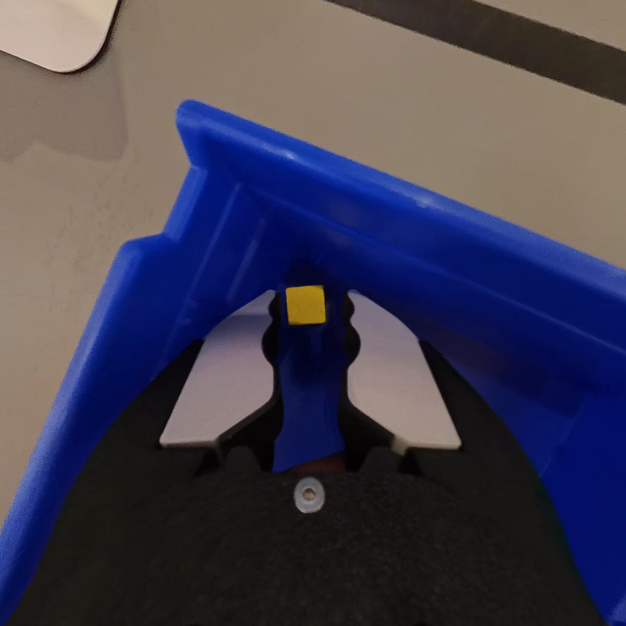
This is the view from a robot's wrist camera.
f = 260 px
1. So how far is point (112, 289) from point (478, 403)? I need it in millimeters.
~98 mm
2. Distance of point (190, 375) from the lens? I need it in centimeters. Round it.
~8 cm
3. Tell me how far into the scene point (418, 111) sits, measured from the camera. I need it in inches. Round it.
~6 in
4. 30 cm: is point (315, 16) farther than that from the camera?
no
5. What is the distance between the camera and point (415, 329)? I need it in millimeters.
~155 mm
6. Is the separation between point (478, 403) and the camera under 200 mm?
yes
